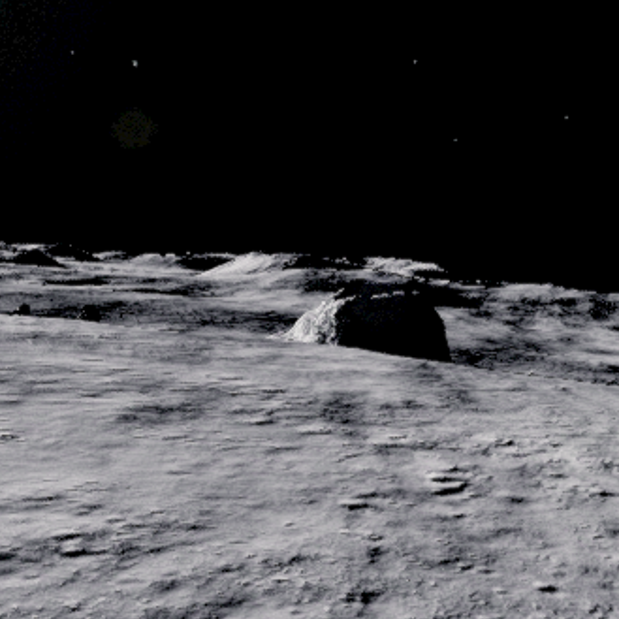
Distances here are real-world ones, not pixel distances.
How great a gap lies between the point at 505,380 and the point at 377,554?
28019 mm

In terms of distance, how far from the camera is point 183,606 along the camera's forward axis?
9834mm

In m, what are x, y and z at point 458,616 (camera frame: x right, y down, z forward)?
(2.20, 4.66, 10.77)

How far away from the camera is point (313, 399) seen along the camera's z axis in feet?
92.3

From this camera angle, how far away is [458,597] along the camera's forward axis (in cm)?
1141

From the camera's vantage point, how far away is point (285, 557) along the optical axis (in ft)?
39.3

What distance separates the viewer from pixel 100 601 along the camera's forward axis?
9644 mm

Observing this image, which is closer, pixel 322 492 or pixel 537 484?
pixel 322 492

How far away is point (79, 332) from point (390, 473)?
30.7 m

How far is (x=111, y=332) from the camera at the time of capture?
4418cm

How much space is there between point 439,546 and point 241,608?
16.4 feet

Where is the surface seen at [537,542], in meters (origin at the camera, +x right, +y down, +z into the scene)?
(4.62, 4.72, 14.37)

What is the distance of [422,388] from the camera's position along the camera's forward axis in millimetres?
33490

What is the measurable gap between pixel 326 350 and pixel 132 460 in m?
29.7

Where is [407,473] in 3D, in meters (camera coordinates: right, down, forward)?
(2.60, 4.46, 18.58)

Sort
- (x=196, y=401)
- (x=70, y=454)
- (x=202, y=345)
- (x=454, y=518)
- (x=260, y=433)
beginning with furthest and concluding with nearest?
(x=202, y=345), (x=196, y=401), (x=260, y=433), (x=70, y=454), (x=454, y=518)

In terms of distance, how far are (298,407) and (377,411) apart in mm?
3428

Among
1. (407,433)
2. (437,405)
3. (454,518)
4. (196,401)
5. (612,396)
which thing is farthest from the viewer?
(612,396)

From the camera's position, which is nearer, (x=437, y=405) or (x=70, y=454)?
(x=70, y=454)

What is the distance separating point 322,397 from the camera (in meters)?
28.7

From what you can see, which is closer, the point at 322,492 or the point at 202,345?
the point at 322,492

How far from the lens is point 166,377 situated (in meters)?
29.7

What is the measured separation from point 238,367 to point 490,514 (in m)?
20.4
